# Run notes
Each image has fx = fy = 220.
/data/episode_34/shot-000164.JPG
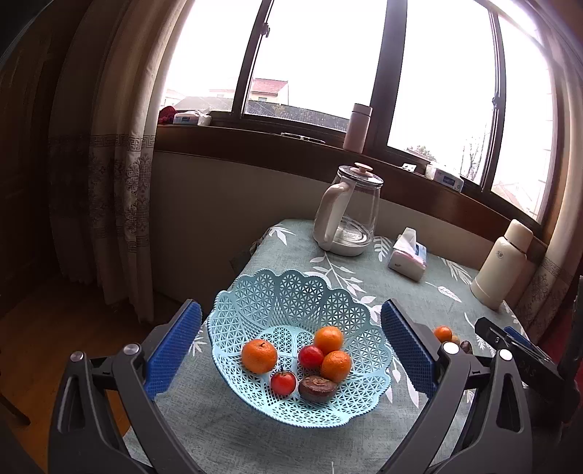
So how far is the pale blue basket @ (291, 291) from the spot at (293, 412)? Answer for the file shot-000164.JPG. Roughly 17.4 centimeters
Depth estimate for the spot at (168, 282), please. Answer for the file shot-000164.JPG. Roughly 99.7 centimeters
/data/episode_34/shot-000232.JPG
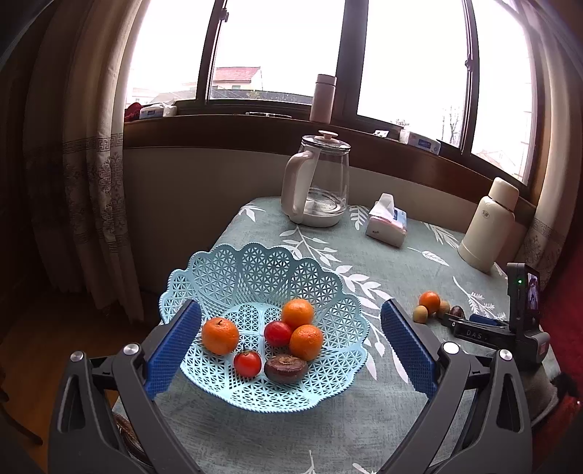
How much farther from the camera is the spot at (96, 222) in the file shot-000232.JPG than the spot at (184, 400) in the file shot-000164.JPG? 49.7 centimeters
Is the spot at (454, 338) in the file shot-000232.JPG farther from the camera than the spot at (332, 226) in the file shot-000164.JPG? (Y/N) N
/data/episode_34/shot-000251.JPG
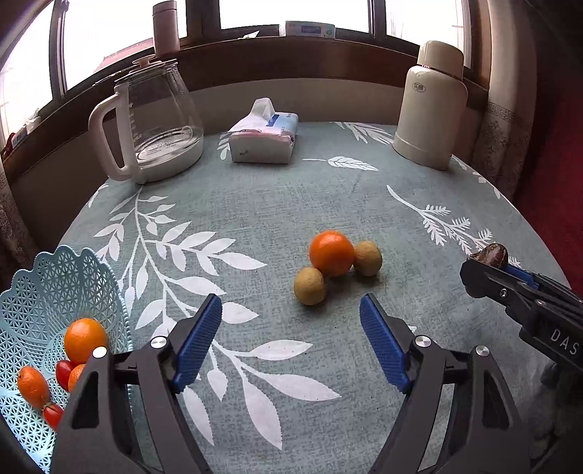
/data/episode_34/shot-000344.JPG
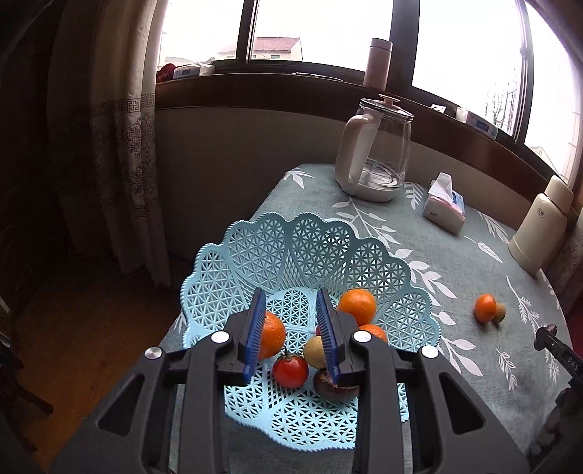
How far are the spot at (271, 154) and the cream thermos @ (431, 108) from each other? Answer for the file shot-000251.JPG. Roughly 28.5 centimeters
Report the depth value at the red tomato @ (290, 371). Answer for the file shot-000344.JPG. Roughly 14.4 centimeters
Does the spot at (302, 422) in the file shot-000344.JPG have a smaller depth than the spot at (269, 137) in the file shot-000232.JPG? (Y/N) Y
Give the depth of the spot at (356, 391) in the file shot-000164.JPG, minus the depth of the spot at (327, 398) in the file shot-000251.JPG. 8.7 centimeters
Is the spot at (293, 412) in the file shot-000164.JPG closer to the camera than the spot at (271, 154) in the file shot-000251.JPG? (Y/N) Y
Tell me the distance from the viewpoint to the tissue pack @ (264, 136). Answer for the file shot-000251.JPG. Roughly 29.6 centimeters
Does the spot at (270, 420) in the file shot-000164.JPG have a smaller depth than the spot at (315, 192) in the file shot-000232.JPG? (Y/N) Y
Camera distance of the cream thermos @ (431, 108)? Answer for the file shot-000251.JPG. Roughly 27.5 centimeters
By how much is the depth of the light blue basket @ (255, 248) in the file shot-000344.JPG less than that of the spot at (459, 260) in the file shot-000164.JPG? 46.0 centimeters
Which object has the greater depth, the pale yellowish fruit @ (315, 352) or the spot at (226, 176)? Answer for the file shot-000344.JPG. The spot at (226, 176)
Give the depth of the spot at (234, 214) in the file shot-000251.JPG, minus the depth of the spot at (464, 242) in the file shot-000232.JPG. -25.4 centimeters
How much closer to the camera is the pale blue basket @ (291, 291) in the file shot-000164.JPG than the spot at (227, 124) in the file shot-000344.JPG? 31.5 centimeters
